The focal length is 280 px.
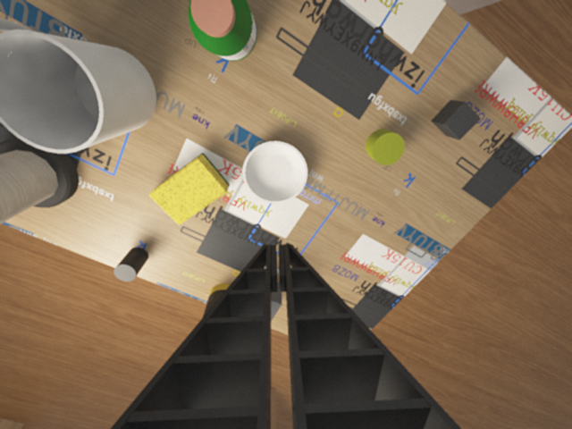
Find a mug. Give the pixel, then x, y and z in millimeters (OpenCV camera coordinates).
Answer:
[65, 94], at (-239, -131, 301)

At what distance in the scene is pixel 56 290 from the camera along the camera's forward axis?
1.548 m

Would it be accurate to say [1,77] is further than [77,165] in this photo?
No

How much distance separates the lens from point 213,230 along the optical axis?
0.410 m

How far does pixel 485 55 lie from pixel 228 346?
1.364 ft

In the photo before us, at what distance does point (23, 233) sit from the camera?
4.551 ft

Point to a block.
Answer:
[456,119]

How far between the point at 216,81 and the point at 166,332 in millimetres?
1789

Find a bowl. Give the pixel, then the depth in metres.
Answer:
(274, 172), 0.371 metres

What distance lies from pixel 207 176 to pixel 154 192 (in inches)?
2.88

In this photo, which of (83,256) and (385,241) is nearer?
(385,241)

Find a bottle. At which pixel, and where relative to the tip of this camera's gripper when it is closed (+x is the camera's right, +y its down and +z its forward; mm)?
(223,27), offset (-43, -154, 99)

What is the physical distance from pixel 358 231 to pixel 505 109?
9.46 inches

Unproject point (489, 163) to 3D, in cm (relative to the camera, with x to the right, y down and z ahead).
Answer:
(28.0, -7.1, 38.2)

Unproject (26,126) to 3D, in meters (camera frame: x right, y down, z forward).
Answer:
(-0.228, -0.077, 0.244)

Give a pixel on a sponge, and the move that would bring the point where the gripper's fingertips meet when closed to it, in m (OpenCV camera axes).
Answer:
[190,189], offset (-0.118, -0.047, 0.246)

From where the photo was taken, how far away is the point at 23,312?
1.609m

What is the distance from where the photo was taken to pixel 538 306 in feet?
5.757

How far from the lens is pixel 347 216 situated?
0.409 m

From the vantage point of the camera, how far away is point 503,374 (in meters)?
2.053

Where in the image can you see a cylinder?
(385, 147)

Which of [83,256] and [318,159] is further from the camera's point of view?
[83,256]

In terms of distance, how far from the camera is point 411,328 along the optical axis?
179.7 centimetres
